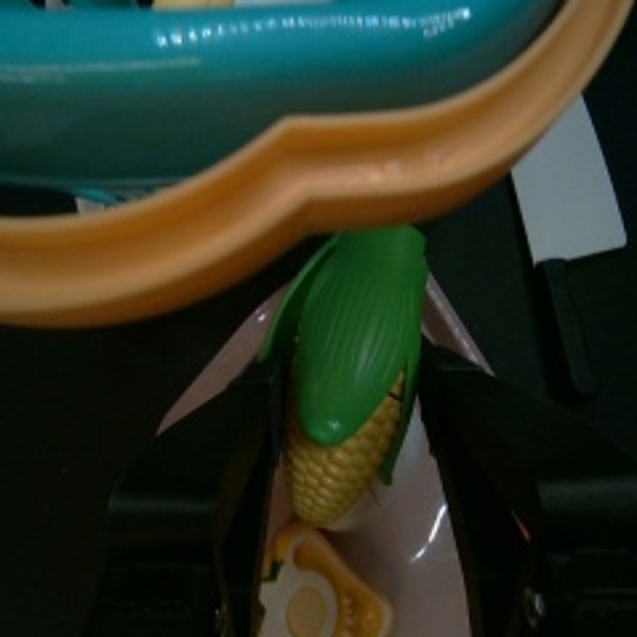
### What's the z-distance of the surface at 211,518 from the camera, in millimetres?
74 millimetres or so.

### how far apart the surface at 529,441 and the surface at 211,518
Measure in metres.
They're about 0.061 metres apart.

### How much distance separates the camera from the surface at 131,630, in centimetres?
Around 6.7 centimetres.

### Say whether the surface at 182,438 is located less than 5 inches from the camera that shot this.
yes

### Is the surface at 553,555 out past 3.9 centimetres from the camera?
yes

